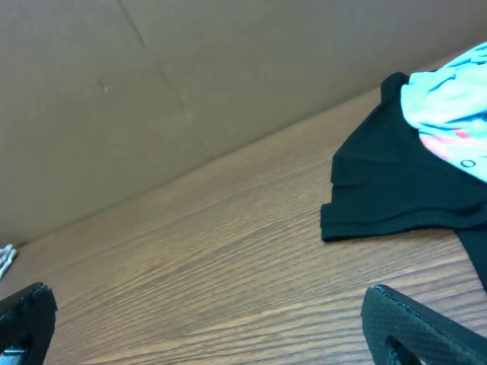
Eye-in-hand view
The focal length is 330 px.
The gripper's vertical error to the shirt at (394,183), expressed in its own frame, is 7.1 cm down.
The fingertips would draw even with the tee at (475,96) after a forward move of 28.9 cm.
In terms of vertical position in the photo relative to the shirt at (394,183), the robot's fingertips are further down.
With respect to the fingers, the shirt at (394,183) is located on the right.
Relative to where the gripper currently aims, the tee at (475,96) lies 28.7 cm right and 0.8 cm up.
